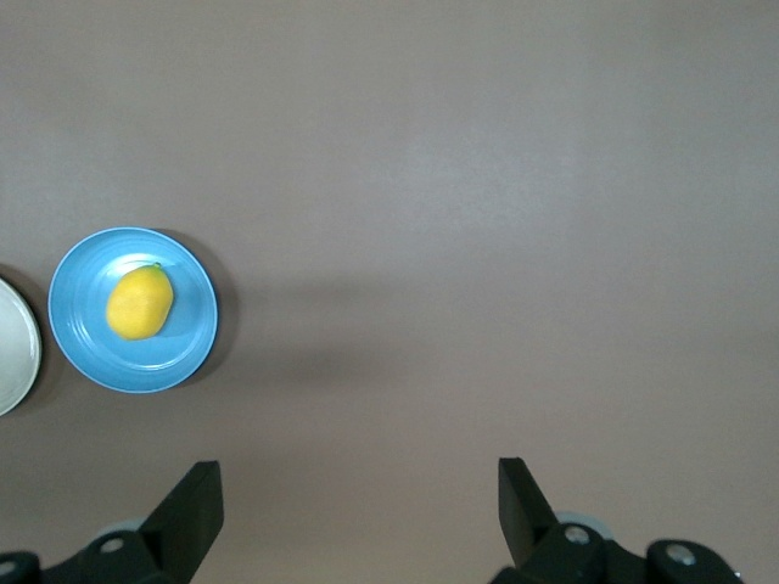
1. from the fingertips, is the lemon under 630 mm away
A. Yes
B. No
A
